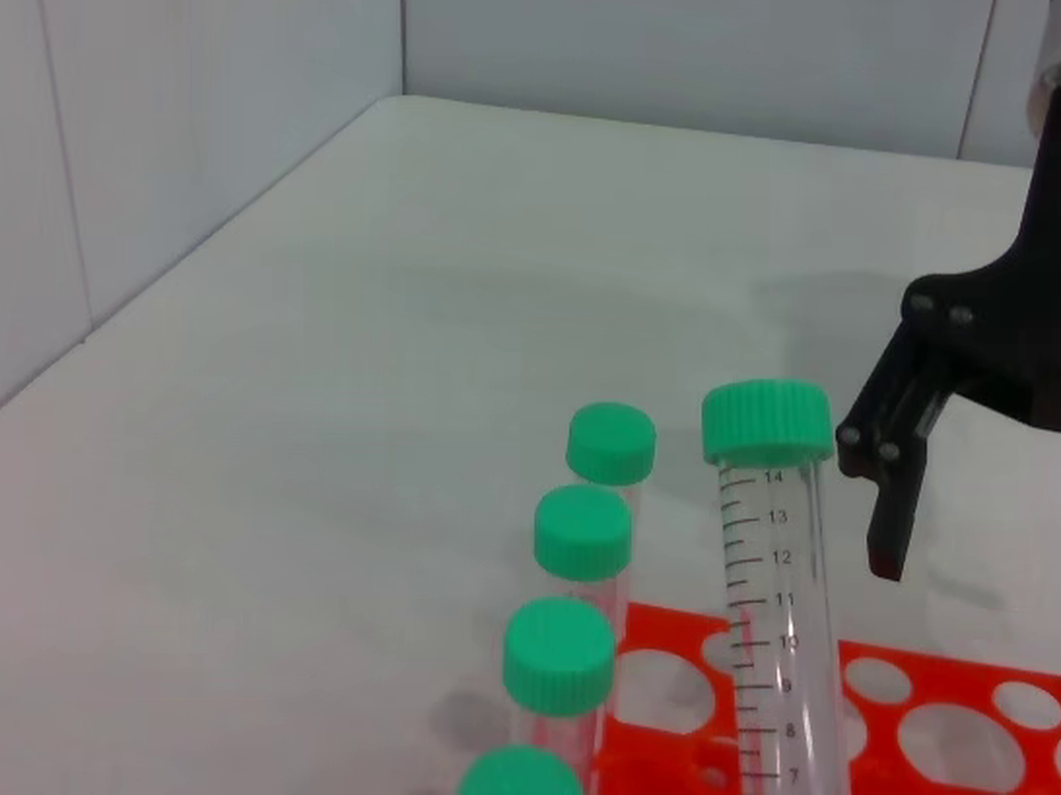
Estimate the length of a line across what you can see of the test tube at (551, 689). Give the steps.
Actual span ≈ 1.9 cm
Edges: (503, 681), (607, 698)
Span in the image = √((607 − 503)² + (698 − 681)²) = 105 px
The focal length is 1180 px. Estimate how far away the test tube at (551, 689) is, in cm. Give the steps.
Distance from the camera = focal length × actual span / span in the image = 1180 × 1.9 / 105 = 21.4 cm
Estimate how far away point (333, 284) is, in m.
0.574
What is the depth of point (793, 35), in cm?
75.6
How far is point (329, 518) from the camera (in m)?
0.422
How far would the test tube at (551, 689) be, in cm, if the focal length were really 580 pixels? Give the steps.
Distance from the camera = focal length × actual span / span in the image = 580 × 1.9 / 105 = 10.5 cm
